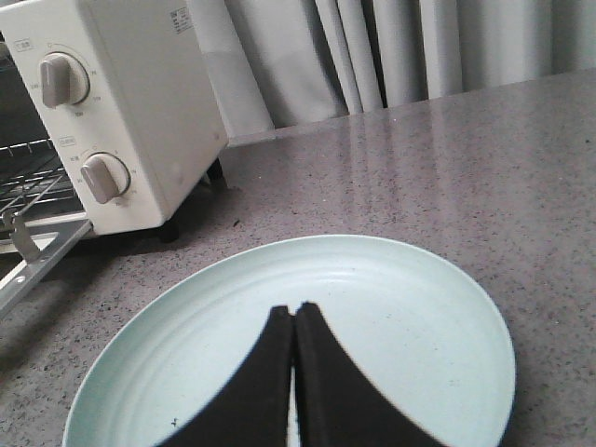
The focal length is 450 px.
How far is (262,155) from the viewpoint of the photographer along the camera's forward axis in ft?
1.93

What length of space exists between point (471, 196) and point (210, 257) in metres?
0.22

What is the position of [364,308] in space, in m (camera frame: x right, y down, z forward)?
(0.037, 0.055, 0.266)

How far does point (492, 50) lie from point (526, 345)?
1.703 ft

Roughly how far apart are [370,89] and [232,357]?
49.3 cm

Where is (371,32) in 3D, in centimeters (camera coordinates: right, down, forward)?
(9.7, -25.4, 64.2)

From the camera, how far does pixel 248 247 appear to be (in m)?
0.38

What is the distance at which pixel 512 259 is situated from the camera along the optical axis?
284 millimetres

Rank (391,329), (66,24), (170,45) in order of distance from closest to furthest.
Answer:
(391,329) < (66,24) < (170,45)

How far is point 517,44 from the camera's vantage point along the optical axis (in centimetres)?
61.6

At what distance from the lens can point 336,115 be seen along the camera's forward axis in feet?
2.25

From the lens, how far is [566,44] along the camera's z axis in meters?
0.62

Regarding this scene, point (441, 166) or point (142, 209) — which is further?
point (441, 166)

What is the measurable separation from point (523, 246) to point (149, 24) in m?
0.34

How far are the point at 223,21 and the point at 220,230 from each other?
0.36 m

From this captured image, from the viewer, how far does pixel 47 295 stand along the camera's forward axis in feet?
1.23

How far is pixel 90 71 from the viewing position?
0.33 metres

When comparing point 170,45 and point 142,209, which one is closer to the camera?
point 142,209

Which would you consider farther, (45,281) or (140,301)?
(45,281)

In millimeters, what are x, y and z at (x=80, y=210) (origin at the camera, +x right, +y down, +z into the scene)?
(-195, -3, 405)

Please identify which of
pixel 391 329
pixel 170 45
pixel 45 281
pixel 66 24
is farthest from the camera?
pixel 170 45

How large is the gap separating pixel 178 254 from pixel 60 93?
15.1 cm

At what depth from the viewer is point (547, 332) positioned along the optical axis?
227 millimetres
